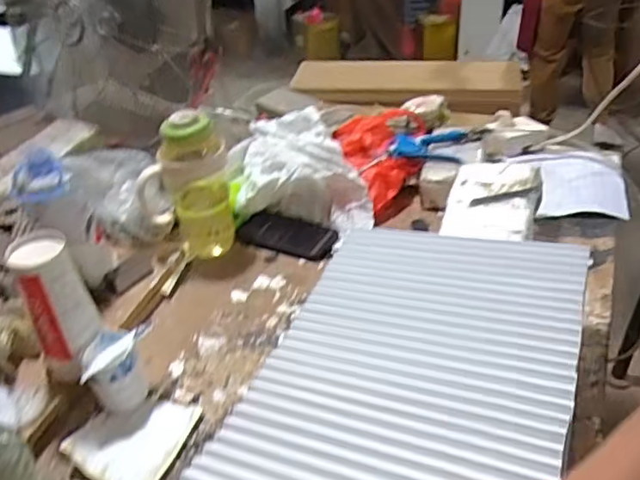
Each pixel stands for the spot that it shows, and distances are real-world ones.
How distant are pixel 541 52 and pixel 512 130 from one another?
1.421m

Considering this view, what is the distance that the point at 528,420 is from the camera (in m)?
0.643

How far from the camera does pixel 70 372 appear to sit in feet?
2.275

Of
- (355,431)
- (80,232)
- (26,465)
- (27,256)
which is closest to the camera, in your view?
(26,465)

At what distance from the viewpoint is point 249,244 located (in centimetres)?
94.2

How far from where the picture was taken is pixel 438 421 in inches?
26.18

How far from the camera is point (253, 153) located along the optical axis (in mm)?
983

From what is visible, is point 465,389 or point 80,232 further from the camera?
point 80,232

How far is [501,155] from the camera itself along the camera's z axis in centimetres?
106.3

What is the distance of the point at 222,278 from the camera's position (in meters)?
0.898

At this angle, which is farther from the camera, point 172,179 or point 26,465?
point 172,179

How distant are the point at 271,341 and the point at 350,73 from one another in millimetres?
1497

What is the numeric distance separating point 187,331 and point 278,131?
371 mm

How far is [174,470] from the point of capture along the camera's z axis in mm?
629

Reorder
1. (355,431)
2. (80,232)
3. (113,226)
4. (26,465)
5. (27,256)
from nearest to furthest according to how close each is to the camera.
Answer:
(26,465) → (27,256) → (355,431) → (80,232) → (113,226)

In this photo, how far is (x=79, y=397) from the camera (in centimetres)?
69.6

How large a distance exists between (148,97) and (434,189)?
2.194 ft

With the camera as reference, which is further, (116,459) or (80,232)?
(80,232)

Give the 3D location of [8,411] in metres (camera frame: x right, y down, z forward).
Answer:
(-0.347, 0.191, 0.651)

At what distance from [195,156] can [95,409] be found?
0.373 m

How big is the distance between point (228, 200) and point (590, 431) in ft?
1.970

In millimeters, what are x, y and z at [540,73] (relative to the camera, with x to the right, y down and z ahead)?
(894, -674, 2373)

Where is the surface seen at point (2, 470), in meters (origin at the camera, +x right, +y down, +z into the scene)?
(-0.273, 0.199, 0.504)
